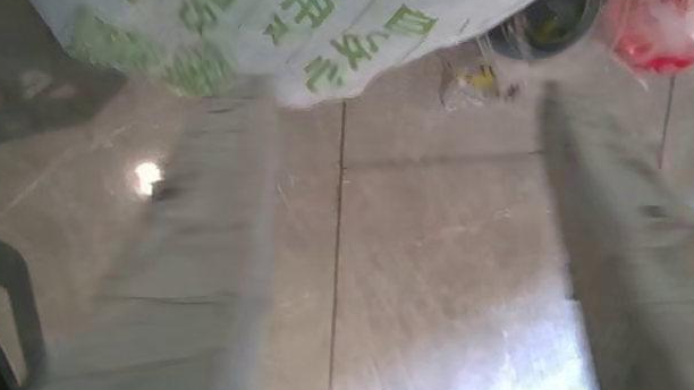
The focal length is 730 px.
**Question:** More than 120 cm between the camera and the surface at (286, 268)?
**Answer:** No.

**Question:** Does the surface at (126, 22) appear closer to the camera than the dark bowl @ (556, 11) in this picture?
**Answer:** Yes.

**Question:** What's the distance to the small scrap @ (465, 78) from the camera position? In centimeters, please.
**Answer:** 72.9

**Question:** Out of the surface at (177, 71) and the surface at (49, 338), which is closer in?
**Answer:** surface at (177, 71)

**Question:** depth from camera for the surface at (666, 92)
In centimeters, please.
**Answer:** 82.9

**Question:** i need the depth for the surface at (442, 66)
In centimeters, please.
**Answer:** 71.6

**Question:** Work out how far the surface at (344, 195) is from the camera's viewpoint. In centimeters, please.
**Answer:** 72.1

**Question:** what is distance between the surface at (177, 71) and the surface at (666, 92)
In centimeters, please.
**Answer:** 60.7

